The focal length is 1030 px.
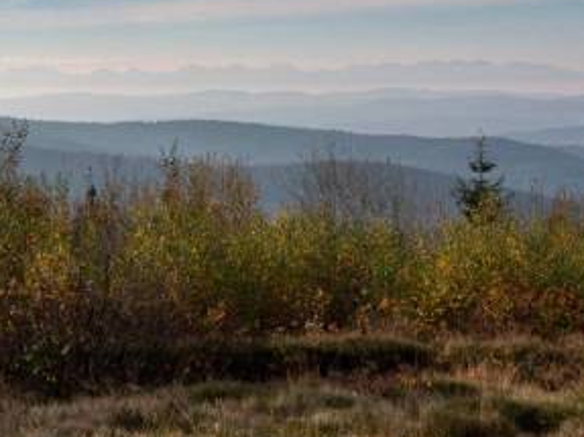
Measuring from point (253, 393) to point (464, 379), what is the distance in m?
3.61

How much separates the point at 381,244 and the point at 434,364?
7.50 metres

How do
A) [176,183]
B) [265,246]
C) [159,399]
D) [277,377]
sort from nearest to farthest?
[159,399] → [277,377] → [265,246] → [176,183]

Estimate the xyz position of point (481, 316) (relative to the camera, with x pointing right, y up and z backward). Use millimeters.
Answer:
(4445, -2301, -24054)

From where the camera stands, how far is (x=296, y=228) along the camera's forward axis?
25.4 meters

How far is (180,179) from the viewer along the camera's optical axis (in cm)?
3166

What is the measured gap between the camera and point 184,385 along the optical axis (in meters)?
17.0

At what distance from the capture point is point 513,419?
43.5 ft

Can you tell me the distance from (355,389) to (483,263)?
9.90 meters

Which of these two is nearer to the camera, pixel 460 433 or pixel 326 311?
pixel 460 433

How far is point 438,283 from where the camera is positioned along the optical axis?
2431 cm

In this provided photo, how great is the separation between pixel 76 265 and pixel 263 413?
549 cm

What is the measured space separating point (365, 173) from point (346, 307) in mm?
20518

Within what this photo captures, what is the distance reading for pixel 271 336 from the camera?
20929 millimetres

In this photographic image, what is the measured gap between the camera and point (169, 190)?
96.5 ft

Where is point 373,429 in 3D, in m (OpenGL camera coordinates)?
(0.99, -2.55, -12.49)

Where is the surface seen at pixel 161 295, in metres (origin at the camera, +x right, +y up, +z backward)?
(-2.37, -1.41, -19.25)

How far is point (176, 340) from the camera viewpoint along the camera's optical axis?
62.0 ft

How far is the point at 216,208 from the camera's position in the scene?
28334 millimetres

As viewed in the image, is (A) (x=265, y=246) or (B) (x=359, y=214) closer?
(A) (x=265, y=246)

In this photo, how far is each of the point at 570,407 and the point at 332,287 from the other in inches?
462

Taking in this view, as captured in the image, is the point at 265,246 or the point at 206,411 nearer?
the point at 206,411

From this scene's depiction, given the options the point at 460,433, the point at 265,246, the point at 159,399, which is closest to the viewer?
the point at 460,433
